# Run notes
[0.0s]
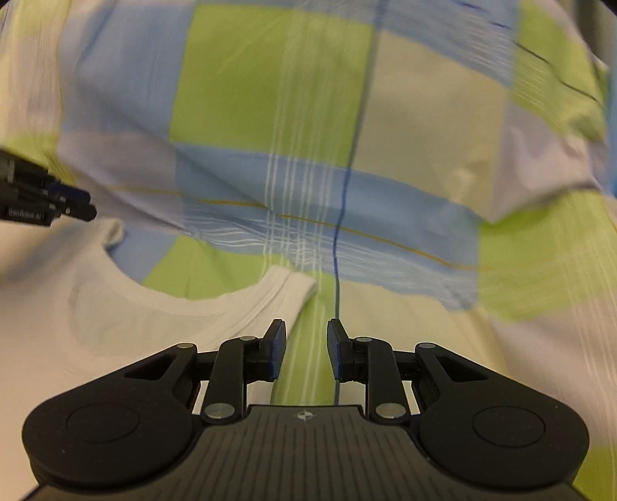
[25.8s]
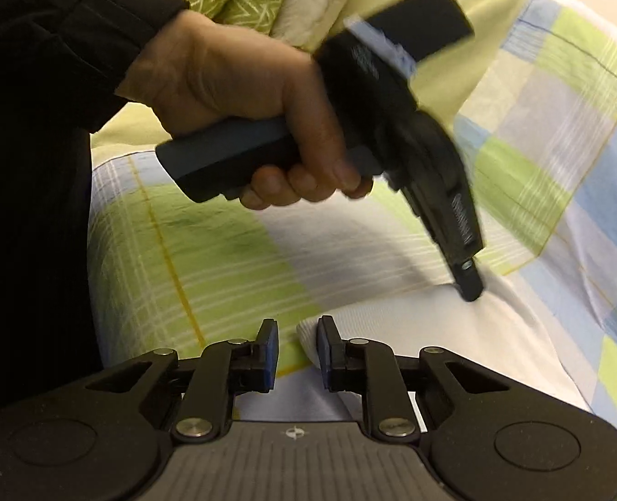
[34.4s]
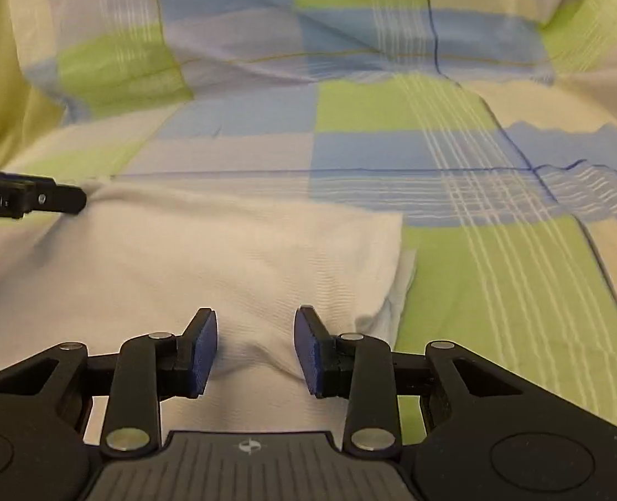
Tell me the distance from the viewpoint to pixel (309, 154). 328 millimeters
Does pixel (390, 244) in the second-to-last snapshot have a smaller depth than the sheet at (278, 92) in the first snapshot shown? Nope
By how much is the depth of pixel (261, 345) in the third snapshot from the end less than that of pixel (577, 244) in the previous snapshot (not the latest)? 289 millimeters
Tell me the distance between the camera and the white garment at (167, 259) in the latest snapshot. 186 millimeters
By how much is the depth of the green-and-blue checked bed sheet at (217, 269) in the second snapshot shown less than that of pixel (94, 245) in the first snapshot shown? 40 millimeters
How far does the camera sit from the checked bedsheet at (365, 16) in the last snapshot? 446 millimeters
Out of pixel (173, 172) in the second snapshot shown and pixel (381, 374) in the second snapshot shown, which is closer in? Pixel (381, 374) in the second snapshot shown
